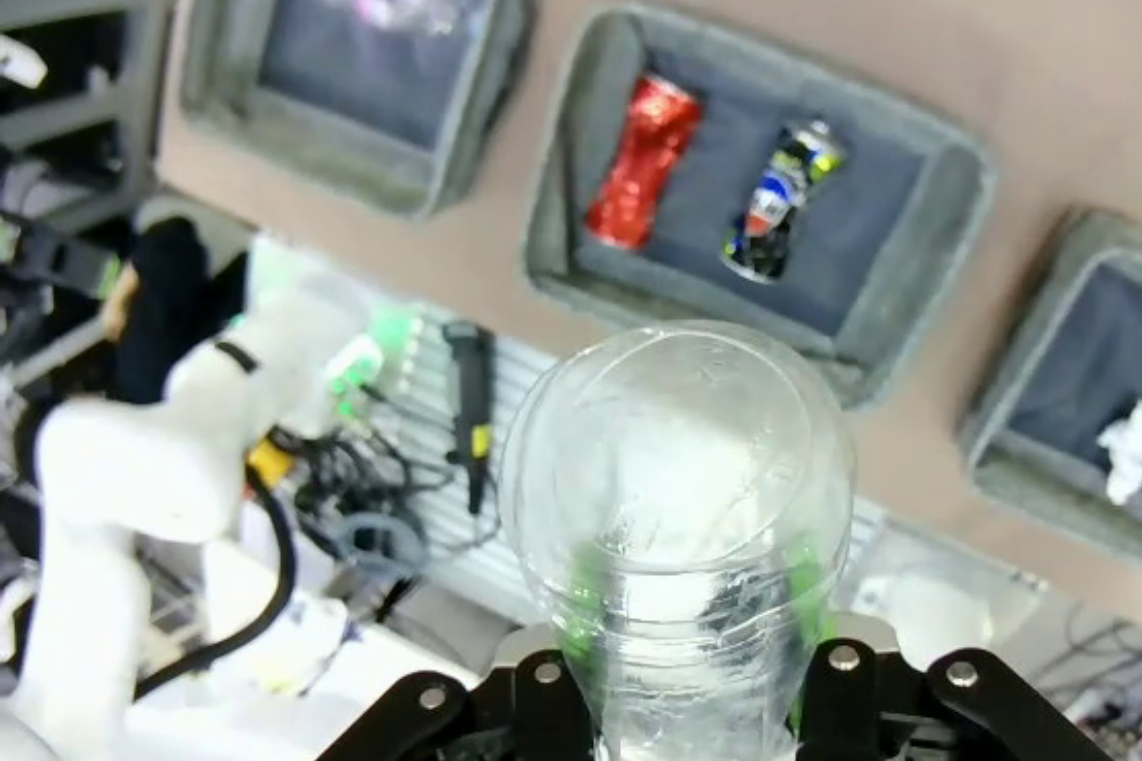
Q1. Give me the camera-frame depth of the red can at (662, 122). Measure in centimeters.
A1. ~49.4 centimeters

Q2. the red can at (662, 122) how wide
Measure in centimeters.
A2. ~4.0 centimeters

